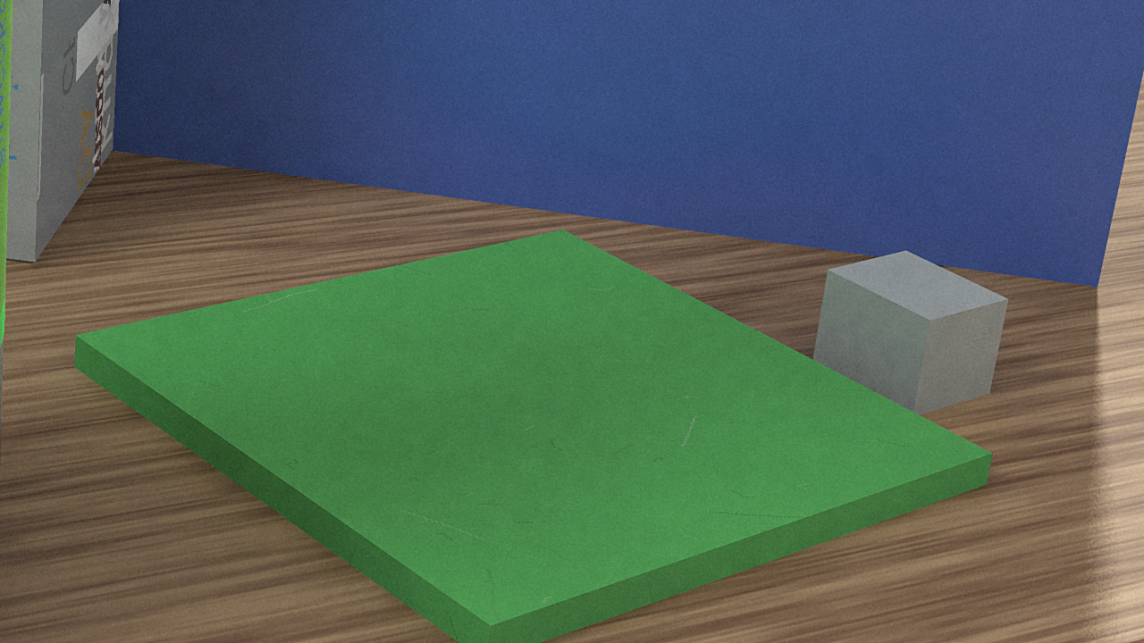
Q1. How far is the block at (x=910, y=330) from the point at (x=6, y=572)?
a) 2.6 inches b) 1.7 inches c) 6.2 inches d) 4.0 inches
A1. c)

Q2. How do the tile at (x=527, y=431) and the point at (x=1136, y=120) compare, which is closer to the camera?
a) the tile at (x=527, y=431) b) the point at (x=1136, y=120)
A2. a)

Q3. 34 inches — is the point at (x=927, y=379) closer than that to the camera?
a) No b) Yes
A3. b)

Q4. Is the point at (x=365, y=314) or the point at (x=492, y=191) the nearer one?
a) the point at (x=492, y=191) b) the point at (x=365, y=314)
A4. b)

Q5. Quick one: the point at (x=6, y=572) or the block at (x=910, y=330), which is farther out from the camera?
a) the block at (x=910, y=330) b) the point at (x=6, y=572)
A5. a)

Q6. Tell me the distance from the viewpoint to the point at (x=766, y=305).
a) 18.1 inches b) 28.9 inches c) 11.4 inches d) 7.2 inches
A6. a)

